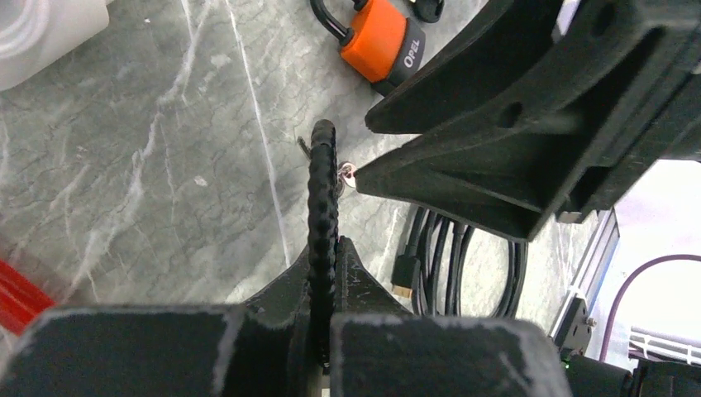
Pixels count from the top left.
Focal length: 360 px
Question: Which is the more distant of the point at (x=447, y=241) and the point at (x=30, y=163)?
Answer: The point at (x=447, y=241)

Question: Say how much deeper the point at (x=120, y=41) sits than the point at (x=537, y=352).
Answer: Around 4.0 inches

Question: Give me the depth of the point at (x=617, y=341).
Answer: Around 22.7 inches

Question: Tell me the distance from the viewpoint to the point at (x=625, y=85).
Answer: Around 3.4 inches

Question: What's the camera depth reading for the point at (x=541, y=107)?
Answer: Around 3.9 inches

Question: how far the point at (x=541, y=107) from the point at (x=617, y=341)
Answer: Around 26.2 inches

